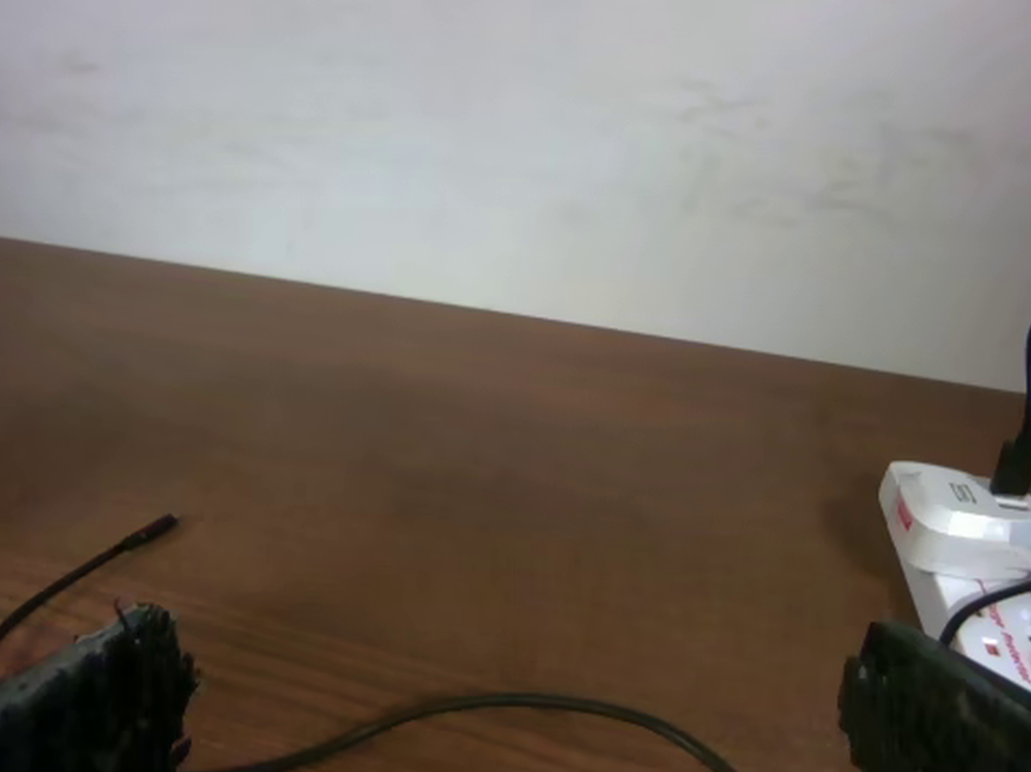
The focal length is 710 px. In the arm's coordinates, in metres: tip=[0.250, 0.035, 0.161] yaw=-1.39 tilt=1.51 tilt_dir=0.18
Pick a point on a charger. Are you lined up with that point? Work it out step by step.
Charger: pixel (55, 588)
Where the gripper would land if lowered vertically: below the picture
Offset right in the picture ≈ -0.206 m
Offset up in the picture ≈ 0.170 m
Picture right, in the arm's axes = (cos(yaw), sin(yaw)) = (cos(-1.39), sin(-1.39)) = (0.180, -0.984)
Picture up, in the arm's axes = (-sin(yaw), cos(yaw)) = (0.984, 0.180)
Move = offset right × picture right + offset up × picture up = -0.206 × (0.180, -0.984) + 0.170 × (0.984, 0.180) = (0.130, 0.233) m
Target = tip + move = (0.250, 0.035) + (0.130, 0.233) = (0.380, 0.268) m
Length of the move = √(0.130² + 0.233²) = 0.267 m
Lined up (within 0.02 m)? 0.267 ≥ 0.02, so no
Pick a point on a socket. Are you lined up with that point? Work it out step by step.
Socket: pixel (1012, 607)
Where the gripper would land if lowered vertically: below the picture
Offset right in the picture ≈ 0.230 m
Offset up in the picture ≈ 0.168 m
Picture right, in the arm's axes = (cos(yaw), sin(yaw)) = (cos(-1.39), sin(-1.39)) = (0.180, -0.984)
Picture up, in the arm's axes = (-sin(yaw), cos(yaw)) = (0.984, 0.180)
Move = offset right × picture right + offset up × picture up = 0.230 × (0.180, -0.984) + 0.168 × (0.984, 0.180) = (0.207, -0.196) m
Target = tip + move = (0.250, 0.035) + (0.207, -0.196) = (0.457, -0.161) m
Length of the move = √(0.207² + (-0.196)²) = 0.285 m
Lined up (within 0.02 m)? 0.285 ≥ 0.02, so no
